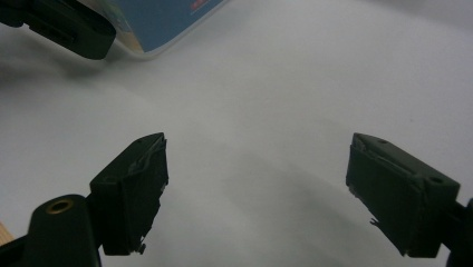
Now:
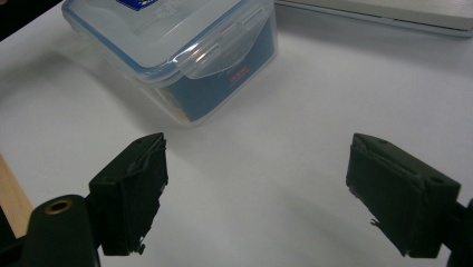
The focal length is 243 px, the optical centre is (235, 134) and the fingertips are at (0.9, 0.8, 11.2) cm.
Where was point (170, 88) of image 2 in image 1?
[119, 3]
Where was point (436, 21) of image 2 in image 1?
out of view
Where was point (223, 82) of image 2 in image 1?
[183, 7]
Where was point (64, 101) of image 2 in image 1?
out of view
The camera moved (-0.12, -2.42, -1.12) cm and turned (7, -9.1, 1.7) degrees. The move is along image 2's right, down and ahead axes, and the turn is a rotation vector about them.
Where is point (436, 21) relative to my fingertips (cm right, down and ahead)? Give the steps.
Match in image 1: out of view, so can't triangulate
Depth by eye ~ 18.0 cm
Right of the camera ~ 15.1 cm
Down from the camera ~ -8.4 cm
Offset = (right, down, depth) - fingertips = (15.1, -8.4, 18.0) - (0.9, 0.8, 11.2) = (14.2, -9.2, 6.8) cm
Would the fingertips close on that exact spot? no
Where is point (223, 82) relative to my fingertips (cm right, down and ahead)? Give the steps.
Match in image 1: (183, 7)
Lens distortion: small
Without the rotation = (183, 7) rotated by (-7, 9.1, -1.7) degrees = (221, 46)
Disparity in y = 46 - 82 = -36 px
Pixels from centre = 46 - 134 = -88 px
Depth = (focal length * move down - pixels from centre * move ahead) / disparity = (243 * (-2.42) - (-88) * (-1.12)) / (-36) = (-588.06 - 98.56) / (-36) = -686.62 / (-36) = 19.1 cm
Right of the camera = (x - centre x) * depth / focal length = (223 - 235) * 19.1 / 243 = -0.9 cm
Down from the camera = (y - centre y) * depth / focal length = (82 - 134) * 19.1 / 243 = -4.1 cm
Offset = (right, down, depth) - fingertips = (-0.9, -4.1, 19.1) - (0.9, 0.8, 11.2) = (-1.8, -4.9, 7.9) cm
Would the fingertips close on that exact spot? no
